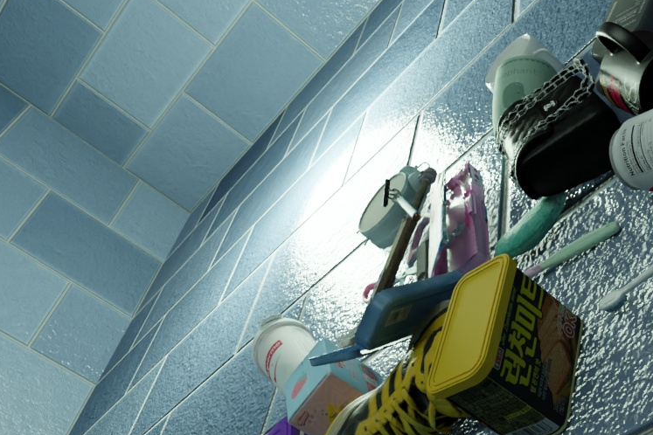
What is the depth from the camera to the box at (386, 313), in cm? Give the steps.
Edge pixels: (310, 363), (462, 273)
Real size across the line of sight ≈ 18.6 cm
Size in pixels = √((462 - 310)² + (363 - 273)²) = 177 px
Focal length ≈ 800 px
Distance = focal length · real size / size in pixels = 800 · 18.6 / 177 = 84.1 cm
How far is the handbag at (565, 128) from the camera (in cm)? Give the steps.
Edge pixels: (510, 172), (614, 111)
Real size across the line of sight ≈ 13.0 cm
Size in pixels = √((614 - 510)² + (172 - 111)²) = 121 px
Distance = focal length · real size / size in pixels = 800 · 13.0 / 121 = 86.0 cm
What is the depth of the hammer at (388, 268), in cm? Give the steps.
Edge pixels: (422, 168), (351, 344)
Real size across the line of sight ≈ 26.1 cm
Size in pixels = √((422 - 351)² + (344 - 168)²) = 190 px
Distance = focal length · real size / size in pixels = 800 · 26.1 / 190 = 109.9 cm
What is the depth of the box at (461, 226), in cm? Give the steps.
Edge pixels: (468, 163), (450, 271)
Real size across the line of sight ≈ 13.9 cm
Size in pixels = √((468 - 450)² + (271 - 163)²) = 109 px
Distance = focal length · real size / size in pixels = 800 · 13.9 / 109 = 102.0 cm
